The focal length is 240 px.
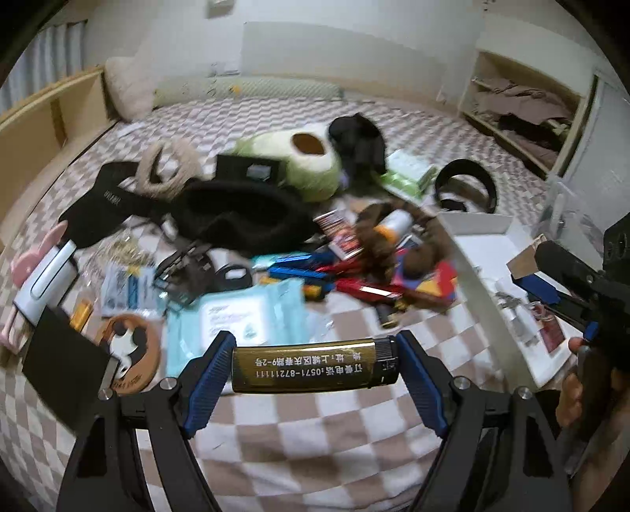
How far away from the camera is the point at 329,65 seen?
897 mm

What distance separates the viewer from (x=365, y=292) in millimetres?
286

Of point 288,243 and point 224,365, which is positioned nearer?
point 224,365

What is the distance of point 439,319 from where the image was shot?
27.9 centimetres

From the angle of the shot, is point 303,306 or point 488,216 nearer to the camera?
point 303,306

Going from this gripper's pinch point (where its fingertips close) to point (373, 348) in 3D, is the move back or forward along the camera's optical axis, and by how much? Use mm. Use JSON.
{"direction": "back", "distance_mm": 27}

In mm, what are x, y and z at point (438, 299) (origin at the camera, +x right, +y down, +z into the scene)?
(159, 37, 276)

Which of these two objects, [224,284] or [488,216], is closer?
[224,284]

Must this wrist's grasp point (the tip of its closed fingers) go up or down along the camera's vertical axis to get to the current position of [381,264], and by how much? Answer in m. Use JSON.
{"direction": "up", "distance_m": 0.043}

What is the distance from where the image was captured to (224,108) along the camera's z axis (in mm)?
746

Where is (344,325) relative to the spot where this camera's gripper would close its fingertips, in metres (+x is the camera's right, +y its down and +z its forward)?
(0.036, 0.027, 0.136)

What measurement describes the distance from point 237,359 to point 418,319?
0.24 m

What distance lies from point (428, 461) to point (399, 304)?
0.19 m

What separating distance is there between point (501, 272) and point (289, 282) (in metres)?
0.39

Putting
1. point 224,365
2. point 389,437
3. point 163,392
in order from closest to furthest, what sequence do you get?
point 163,392
point 224,365
point 389,437

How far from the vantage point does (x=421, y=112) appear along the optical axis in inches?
39.77

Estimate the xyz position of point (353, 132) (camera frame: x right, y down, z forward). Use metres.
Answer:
(0.079, -0.263, 0.405)

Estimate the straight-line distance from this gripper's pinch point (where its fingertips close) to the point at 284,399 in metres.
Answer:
0.12

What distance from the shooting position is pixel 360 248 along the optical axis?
12.66 inches

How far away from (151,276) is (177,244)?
81 millimetres

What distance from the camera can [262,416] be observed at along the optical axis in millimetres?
188

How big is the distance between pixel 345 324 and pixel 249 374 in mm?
179

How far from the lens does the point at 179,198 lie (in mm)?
304

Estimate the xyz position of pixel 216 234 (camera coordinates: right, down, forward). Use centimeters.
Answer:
(-13.0, -4.9, 30.6)

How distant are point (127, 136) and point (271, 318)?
808 millimetres

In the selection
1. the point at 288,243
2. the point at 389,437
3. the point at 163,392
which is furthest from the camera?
the point at 288,243

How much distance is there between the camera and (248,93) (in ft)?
2.75
